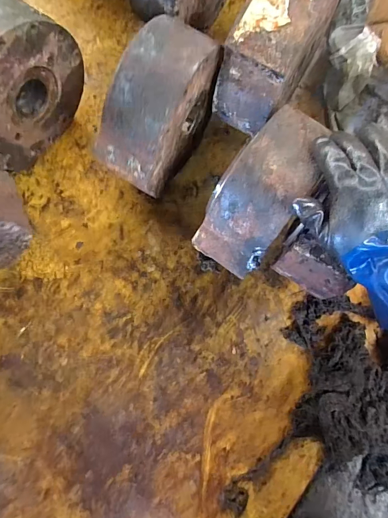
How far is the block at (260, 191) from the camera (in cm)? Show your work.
Edge pixels: (312, 118), (212, 259)
True size ≈ 21.8 cm
Size in the image = √((312 - 212)² + (259 - 118)²) = 173 px
Focal length ≈ 350 px
Depth = focal length · true size / size in the image = 350 · 21.8 / 173 = 44.1 cm
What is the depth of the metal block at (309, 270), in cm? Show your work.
Edge pixels: (289, 246), (342, 295)
True size ≈ 9.7 cm
Size in the image = √((342 - 289)² + (295 - 246)²) = 72 px
Depth = focal length · true size / size in the image = 350 · 9.7 / 72 = 47.2 cm
